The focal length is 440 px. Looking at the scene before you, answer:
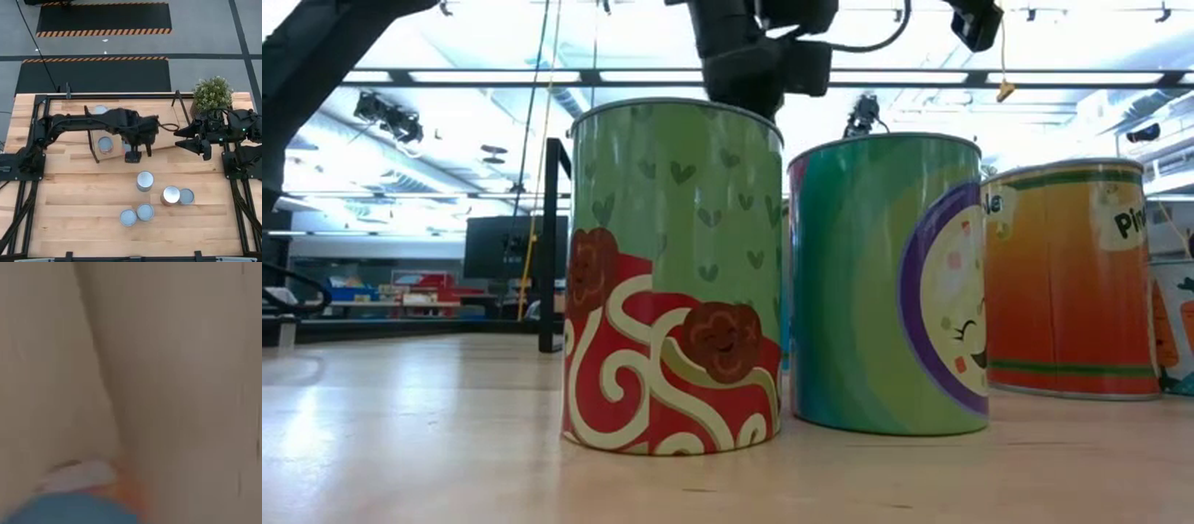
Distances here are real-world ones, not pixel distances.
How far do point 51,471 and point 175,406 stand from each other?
0.079m

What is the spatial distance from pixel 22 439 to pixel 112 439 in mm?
42

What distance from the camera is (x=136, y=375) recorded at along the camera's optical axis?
241mm

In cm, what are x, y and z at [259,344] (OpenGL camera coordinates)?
(6.7, 2.5, -24.1)

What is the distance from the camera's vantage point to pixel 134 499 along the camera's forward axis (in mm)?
245

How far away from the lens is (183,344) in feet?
0.787

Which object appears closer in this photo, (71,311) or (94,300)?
(71,311)

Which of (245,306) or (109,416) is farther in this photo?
(245,306)

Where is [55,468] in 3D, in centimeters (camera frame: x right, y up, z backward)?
(-3.5, -3.5, -20.1)

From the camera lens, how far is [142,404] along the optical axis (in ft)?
0.792

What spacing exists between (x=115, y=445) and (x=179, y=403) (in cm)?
5.5

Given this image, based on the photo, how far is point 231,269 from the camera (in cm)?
23.8

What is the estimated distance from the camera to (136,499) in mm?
245

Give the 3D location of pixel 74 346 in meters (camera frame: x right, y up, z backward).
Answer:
(-0.026, 0.021, -0.199)

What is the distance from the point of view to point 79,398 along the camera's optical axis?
0.200 m

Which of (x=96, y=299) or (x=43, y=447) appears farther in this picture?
(x=96, y=299)

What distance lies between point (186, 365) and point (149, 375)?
20 millimetres

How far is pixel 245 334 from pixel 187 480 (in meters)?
0.084

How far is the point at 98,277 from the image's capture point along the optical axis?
0.237 metres

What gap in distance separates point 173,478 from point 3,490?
3.68 inches

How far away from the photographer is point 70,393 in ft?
0.656
